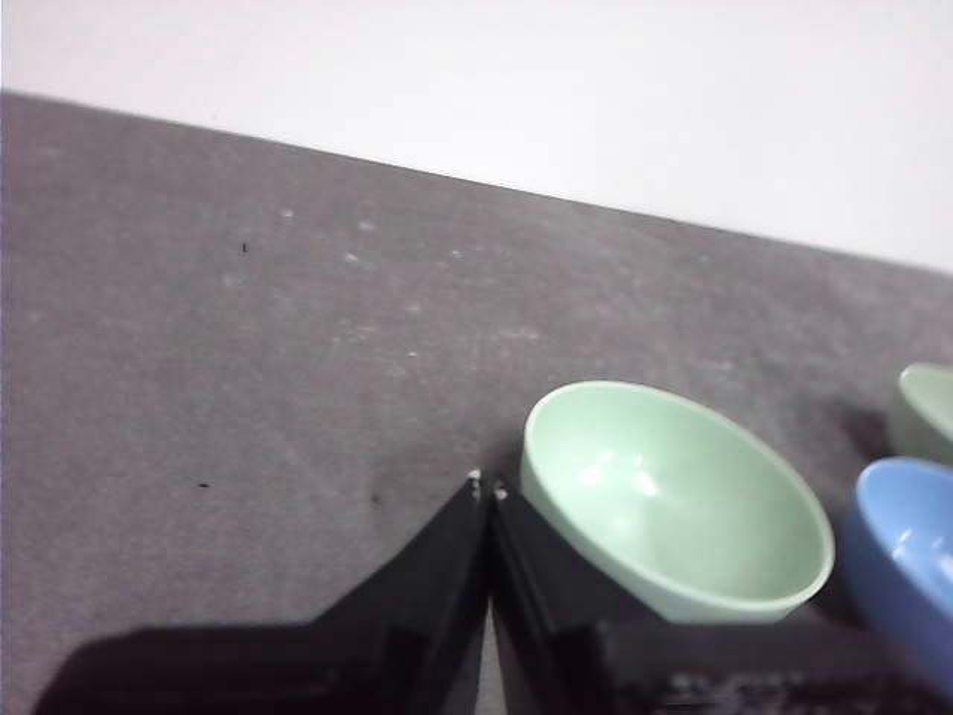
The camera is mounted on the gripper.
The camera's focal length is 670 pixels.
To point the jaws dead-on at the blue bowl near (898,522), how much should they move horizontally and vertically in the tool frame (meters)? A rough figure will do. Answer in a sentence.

To line the gripper up with the blue bowl near (898,522), it should move 0.23 metres to the right and 0.14 metres down.

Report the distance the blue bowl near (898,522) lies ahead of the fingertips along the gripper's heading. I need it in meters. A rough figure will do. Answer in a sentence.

In the pointing direction, the distance still to close between the jaws and the blue bowl near (898,522) is 0.20 metres.

